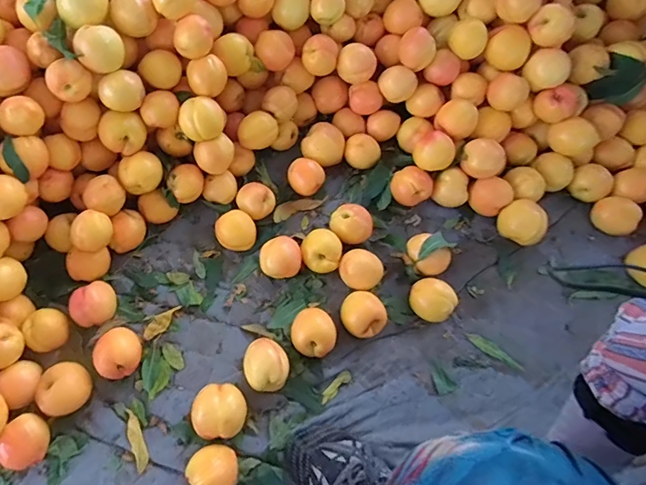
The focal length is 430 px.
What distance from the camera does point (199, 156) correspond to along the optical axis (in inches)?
26.38

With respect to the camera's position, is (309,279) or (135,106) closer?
(135,106)

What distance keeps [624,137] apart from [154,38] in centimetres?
80.6

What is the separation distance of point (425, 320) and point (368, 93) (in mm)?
388

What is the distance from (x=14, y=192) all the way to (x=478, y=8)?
787 mm

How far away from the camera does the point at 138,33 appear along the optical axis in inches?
22.99

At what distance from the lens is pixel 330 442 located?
2.010 feet

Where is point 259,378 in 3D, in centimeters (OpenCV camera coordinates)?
(-8.9, 18.0, 60.1)

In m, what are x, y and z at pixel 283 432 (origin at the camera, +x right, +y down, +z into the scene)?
(-0.060, 0.258, 0.628)

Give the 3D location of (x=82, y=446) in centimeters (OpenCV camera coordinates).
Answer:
(-33.2, 27.9, 58.8)

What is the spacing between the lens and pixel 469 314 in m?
0.722

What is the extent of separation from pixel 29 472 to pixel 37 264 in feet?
0.938

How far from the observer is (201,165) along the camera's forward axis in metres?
0.679

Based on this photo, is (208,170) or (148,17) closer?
(148,17)

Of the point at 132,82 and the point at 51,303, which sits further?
the point at 51,303

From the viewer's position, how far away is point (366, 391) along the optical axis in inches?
26.27

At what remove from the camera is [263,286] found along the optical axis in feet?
2.297

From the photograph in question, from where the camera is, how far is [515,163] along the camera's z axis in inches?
31.81

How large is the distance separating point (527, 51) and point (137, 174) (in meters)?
0.662

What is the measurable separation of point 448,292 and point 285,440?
31.2 centimetres

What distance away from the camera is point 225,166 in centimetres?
68.3
